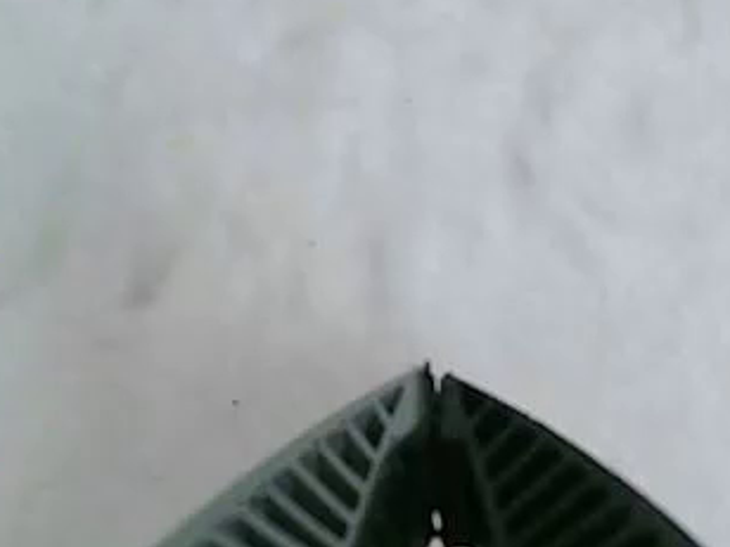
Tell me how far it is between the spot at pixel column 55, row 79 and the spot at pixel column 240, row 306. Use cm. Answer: 5.3
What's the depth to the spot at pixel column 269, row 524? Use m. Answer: 0.103
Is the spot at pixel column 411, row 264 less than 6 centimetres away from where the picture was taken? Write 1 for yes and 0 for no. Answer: 0
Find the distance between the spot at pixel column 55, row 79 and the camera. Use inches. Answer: 7.2
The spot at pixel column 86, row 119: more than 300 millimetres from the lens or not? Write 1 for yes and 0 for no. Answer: 0
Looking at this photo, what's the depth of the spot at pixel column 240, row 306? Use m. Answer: 0.164
